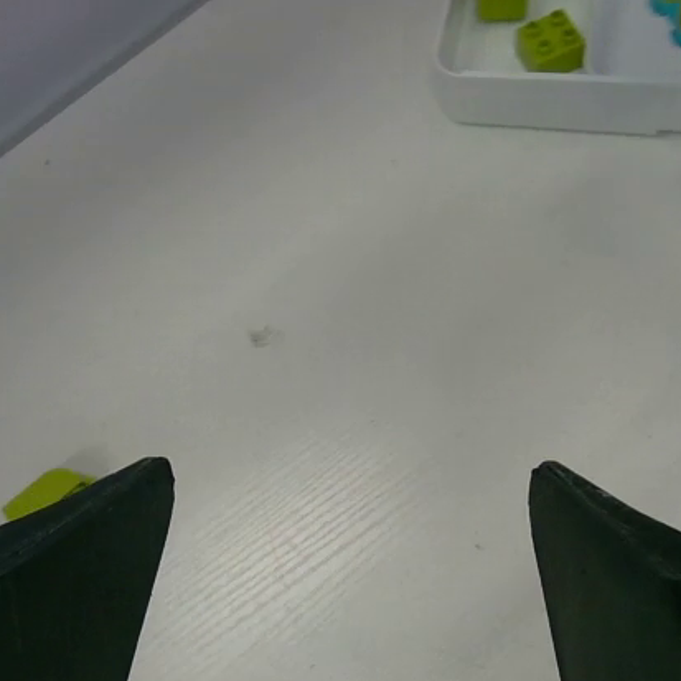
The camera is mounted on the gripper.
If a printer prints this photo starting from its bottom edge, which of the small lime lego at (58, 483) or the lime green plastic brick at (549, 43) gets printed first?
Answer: the small lime lego
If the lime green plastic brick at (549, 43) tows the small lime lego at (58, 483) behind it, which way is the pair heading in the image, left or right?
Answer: right
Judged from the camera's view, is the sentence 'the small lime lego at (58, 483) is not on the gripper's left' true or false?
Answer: false
